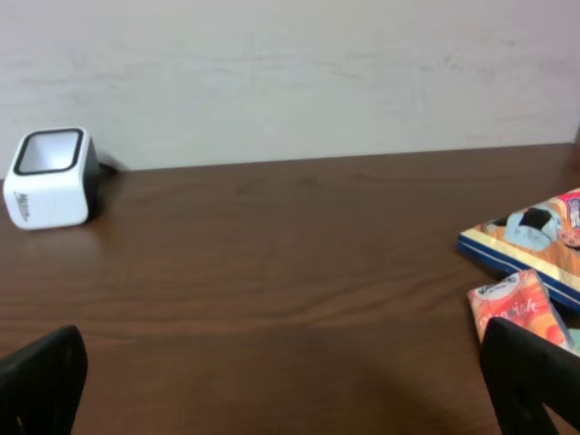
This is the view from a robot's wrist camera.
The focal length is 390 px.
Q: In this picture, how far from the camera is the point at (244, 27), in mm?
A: 504
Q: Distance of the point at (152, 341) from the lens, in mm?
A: 313
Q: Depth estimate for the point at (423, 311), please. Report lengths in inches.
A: 13
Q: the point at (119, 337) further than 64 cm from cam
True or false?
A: False.
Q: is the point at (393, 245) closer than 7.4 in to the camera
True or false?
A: False.
